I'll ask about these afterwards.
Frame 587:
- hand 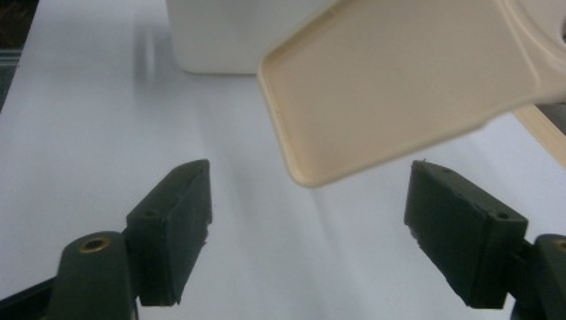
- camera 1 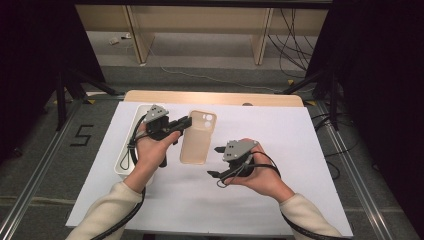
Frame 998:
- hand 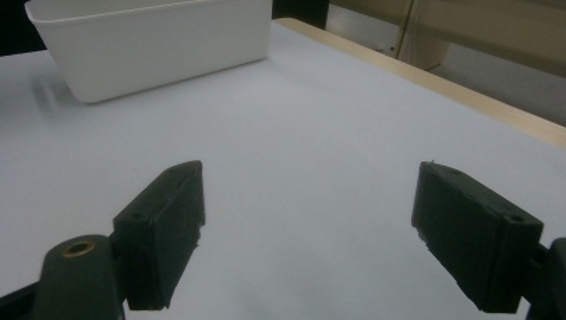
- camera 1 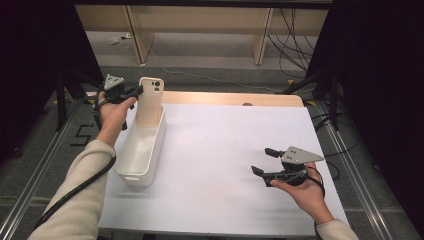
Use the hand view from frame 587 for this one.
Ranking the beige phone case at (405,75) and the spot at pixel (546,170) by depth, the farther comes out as the spot at pixel (546,170).
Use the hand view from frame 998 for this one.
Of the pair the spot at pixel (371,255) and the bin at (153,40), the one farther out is the bin at (153,40).
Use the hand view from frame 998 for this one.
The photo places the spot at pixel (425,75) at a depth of 0.466 meters.
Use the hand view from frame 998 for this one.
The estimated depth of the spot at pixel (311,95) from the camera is 0.376 meters.
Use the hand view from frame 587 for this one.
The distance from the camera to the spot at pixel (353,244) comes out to 0.215 meters.
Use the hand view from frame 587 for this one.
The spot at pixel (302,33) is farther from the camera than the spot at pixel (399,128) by 0.027 meters.
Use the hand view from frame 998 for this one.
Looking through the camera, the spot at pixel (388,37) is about 2.419 meters away.
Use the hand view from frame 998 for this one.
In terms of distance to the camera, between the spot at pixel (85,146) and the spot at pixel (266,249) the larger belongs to the spot at pixel (85,146).
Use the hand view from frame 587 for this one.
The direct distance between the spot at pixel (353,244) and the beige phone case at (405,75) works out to 0.126 meters.
